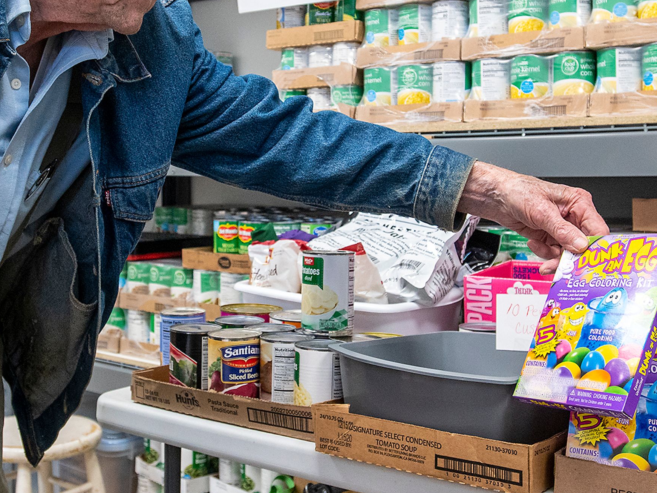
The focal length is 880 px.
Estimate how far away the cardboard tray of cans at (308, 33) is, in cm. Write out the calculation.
Edge pixels: (265, 39), (362, 29)
Physical span: about 22.0 cm
Span in pixels = sqrt((362 - 265)^2 + (39 - 29)^2) = 98 px
Distance = focal length * physical span / span in pixels = 880 * 22.0 / 98 = 197.6 cm
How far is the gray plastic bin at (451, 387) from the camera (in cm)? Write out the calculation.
Edge pixels: (342, 373), (568, 411)
Physical span: about 25.8 cm
Span in pixels = sqrt((568 - 342)^2 + (411 - 373)^2) = 229 px
Distance = focal length * physical span / span in pixels = 880 * 25.8 / 229 = 99.1 cm
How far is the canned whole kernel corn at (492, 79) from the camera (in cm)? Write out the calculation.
Edge pixels: (489, 57), (489, 100)
Physical span: about 8.4 cm
Span in pixels = 100 - 57 = 43 px
Distance = focal length * physical span / span in pixels = 880 * 8.4 / 43 = 171.9 cm
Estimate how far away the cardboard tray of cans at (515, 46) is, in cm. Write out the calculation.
Edge pixels: (461, 49), (585, 39)
Physical span: about 23.7 cm
Span in pixels = sqrt((585 - 461)^2 + (49 - 39)^2) = 124 px
Distance = focal length * physical span / span in pixels = 880 * 23.7 / 124 = 168.2 cm
